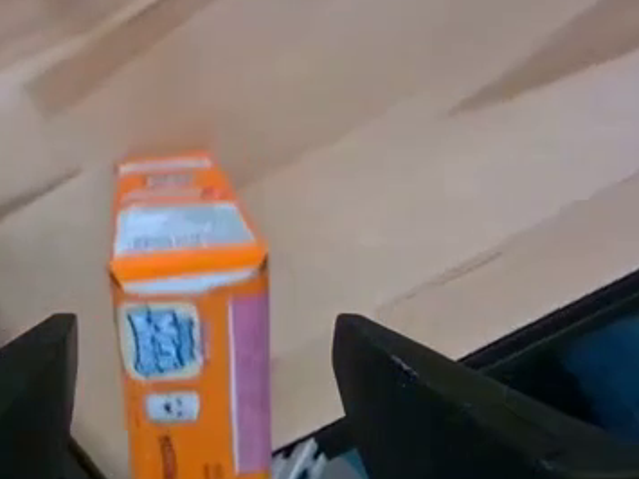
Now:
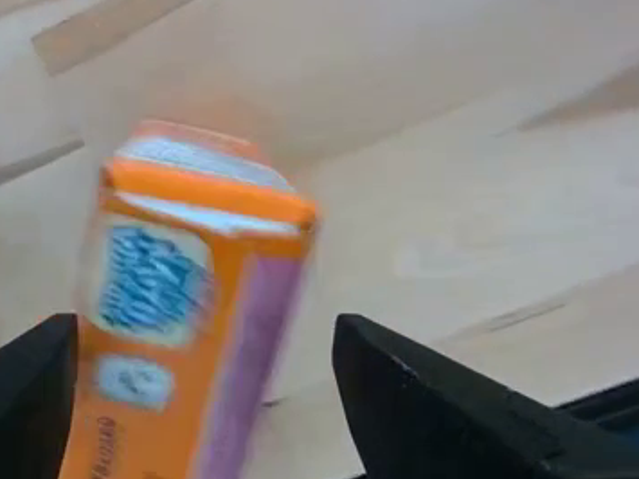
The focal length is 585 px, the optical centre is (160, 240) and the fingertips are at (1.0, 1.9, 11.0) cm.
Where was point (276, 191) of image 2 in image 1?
[235, 246]
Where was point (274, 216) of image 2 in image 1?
[237, 266]
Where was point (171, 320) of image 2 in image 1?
[186, 360]
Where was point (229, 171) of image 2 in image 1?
[197, 235]
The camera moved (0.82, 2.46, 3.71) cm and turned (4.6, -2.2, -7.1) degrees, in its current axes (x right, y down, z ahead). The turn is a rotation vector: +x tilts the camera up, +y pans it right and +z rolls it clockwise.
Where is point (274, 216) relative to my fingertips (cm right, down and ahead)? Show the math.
In image 1: (237, 266)
Lens distortion: small
Without the rotation = (237, 266) rotated by (-4.6, 2.2, 7.1) degrees = (254, 324)
Disparity in y = 324 - 216 = 108 px
Pixels from centre = 324 - 240 = 84 px
Depth = (focal length × move down - pixels from centre × move ahead) / disparity = (585 × 2.46 - 84 × 3.71) / 108 = (1439.1 - 311.64) / 108 = 1127.46 / 108 = 10.4 cm
Right of the camera = (x - centre x) × depth / focal length = (274 - 160) × 10.4 / 585 = 2.0 cm
Down from the camera = (y - centre y) × depth / focal length = (216 - 240) × 10.4 / 585 = -0.4 cm
From the fingertips = (right, down, depth) - fingertips = (2.0, -0.4, 10.4) - (1.0, 1.9, 11.0) = (1.0, -2.3, -0.6) cm
Between the fingers? no
